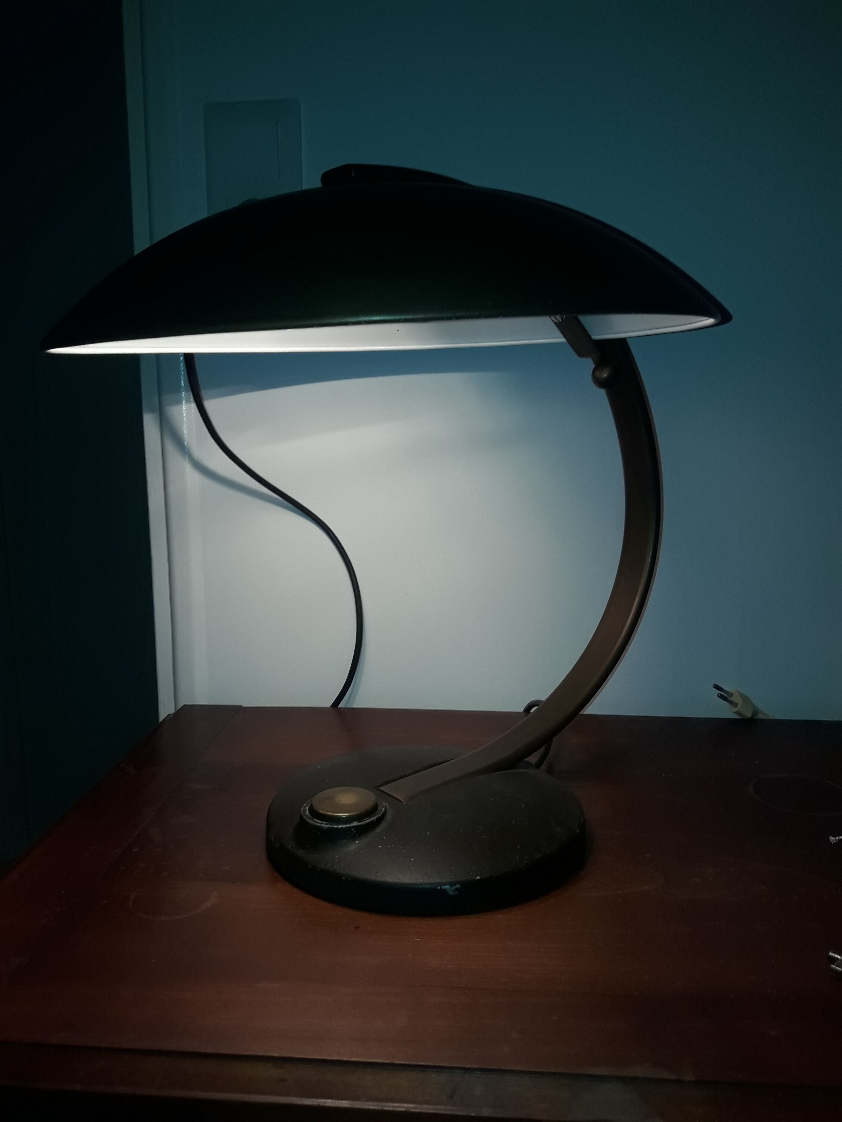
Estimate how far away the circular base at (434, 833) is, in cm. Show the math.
Edge pixels: (265, 829), (585, 829)
Physical size ≈ 20.8 cm
Size in pixels = 585 - 265 = 320 px
Focal length ≈ 910 px
Depth = focal length * physical size / size in pixels = 910 * 20.8 / 320 = 59.1 cm
